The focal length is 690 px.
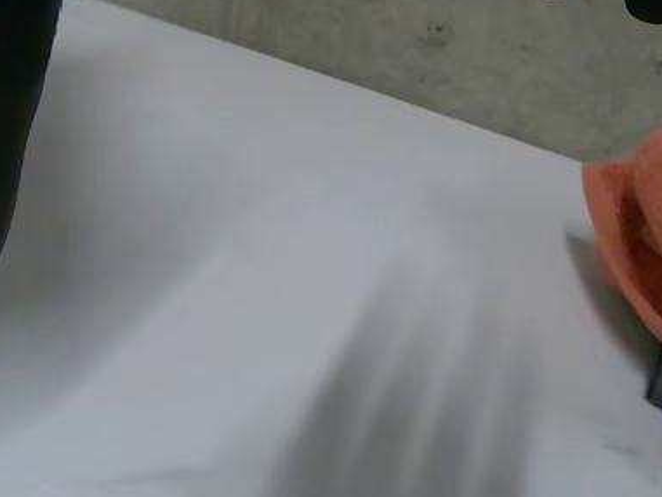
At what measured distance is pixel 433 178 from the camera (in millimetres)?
529

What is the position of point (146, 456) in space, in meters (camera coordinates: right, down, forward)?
(-0.069, 0.078, 0.261)

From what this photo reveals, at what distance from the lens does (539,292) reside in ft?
1.362

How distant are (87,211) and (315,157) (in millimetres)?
184

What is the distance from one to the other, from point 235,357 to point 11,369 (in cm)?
9.3

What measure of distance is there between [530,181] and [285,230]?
250 mm

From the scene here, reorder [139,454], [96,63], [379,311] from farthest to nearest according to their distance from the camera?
[96,63], [379,311], [139,454]

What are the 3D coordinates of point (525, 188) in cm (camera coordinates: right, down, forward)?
(15.8, -4.9, 55.2)

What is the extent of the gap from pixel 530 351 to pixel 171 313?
0.187 m

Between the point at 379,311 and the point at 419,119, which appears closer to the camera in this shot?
the point at 379,311

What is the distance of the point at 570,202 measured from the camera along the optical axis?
549 millimetres

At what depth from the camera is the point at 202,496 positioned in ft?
0.828

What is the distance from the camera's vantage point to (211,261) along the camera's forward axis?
373 mm

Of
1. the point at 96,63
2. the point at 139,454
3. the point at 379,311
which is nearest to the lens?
the point at 139,454

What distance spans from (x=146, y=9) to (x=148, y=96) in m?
0.253

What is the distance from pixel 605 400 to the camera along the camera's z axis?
344mm

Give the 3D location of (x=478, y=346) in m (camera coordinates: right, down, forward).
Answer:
(0.077, 0.051, 0.358)

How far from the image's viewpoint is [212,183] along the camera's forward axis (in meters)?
0.444

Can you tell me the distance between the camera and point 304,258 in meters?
0.394

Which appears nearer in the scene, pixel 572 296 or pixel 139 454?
pixel 139 454

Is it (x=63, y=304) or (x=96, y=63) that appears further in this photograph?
(x=96, y=63)

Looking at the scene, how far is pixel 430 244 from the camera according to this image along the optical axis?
0.436 metres

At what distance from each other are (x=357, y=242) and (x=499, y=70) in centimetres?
31.2
